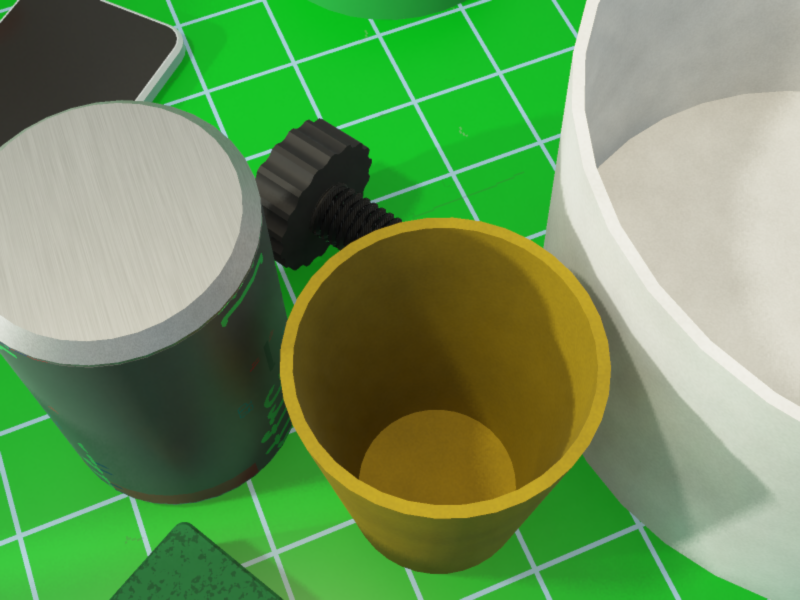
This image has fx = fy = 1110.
How much distance separates the camera from the cup at pixel 444,384? Around 34cm.
how far away is the surface at 52,217 from the camera in this shot Around 26cm.
40cm: is the can at pixel 143,297 farther than that from the camera? Answer yes or no. No.
Give me the range from the camera to the surface at 789,0. Around 37cm.
How far do you reckon the cup at pixel 444,384 is from the surface at 52,217? Around 13cm.
What depth does the camera see the surface at 94,562 at? Around 33cm.
